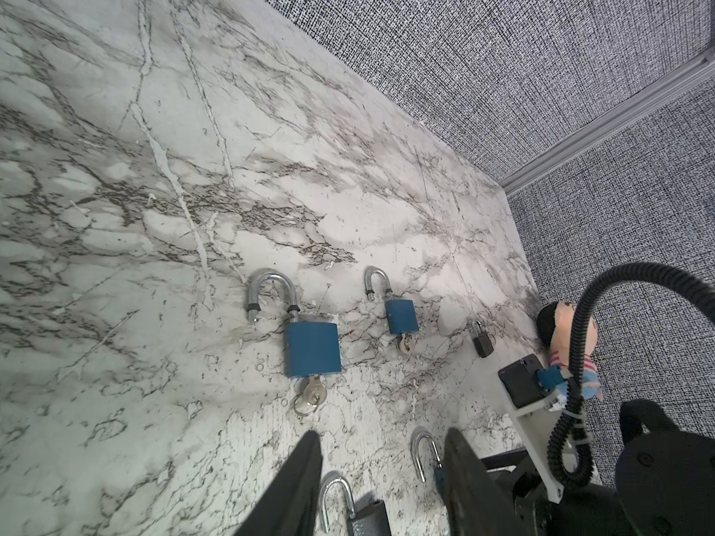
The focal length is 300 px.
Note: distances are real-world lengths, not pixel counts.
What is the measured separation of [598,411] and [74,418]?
828 millimetres

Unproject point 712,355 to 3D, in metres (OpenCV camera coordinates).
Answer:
(0.647, 0.148, 0.489)

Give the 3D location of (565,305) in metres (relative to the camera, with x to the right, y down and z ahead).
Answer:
(0.403, 0.068, 0.548)

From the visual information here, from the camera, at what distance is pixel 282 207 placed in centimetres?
29.4

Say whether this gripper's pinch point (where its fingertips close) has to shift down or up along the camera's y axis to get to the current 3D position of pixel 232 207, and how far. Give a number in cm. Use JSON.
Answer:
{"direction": "up", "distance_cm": 10.0}

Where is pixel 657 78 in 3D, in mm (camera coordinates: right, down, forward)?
(635, -375, 592)

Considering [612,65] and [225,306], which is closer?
[225,306]

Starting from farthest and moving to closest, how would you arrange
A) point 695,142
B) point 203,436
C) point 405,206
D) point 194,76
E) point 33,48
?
point 695,142 → point 405,206 → point 194,76 → point 33,48 → point 203,436

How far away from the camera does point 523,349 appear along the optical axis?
0.515 m

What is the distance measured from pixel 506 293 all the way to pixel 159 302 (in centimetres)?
54.5

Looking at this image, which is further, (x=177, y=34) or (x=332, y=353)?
(x=177, y=34)

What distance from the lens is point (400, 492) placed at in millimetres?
258

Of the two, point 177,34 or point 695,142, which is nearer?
point 177,34

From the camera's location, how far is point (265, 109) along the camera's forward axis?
327 millimetres

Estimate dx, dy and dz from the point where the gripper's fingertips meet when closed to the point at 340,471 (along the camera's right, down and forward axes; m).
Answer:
(-0.019, 0.096, 0.141)

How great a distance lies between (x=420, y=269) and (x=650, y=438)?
0.278 meters

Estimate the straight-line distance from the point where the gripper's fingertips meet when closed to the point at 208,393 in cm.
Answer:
15.0

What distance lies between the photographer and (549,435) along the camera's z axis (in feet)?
0.707

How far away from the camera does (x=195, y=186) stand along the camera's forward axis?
24.8 cm

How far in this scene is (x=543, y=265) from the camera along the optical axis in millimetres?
738

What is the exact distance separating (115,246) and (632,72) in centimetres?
88.4

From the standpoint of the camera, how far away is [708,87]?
1.813ft

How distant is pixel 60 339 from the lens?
17.0cm

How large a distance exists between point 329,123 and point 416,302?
9.45 inches

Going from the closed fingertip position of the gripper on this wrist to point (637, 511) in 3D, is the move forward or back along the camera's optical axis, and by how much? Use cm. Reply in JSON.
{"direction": "forward", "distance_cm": 3.9}

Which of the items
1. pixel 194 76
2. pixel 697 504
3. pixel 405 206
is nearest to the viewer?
pixel 697 504

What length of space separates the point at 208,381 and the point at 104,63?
0.231 m
